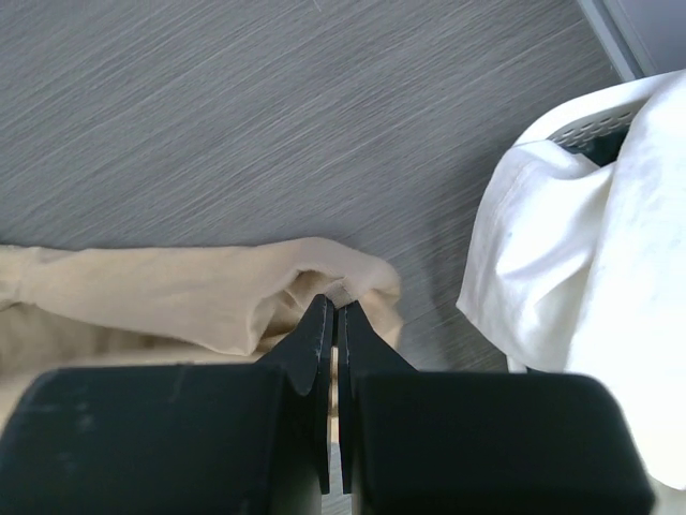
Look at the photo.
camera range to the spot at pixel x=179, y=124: 34.8 centimetres
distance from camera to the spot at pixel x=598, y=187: 20.9 centimetres
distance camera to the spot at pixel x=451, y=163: 33.1 centimetres
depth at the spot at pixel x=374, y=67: 33.5 centimetres
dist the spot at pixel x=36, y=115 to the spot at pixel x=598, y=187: 42.9 centimetres
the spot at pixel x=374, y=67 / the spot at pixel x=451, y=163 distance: 9.9 centimetres
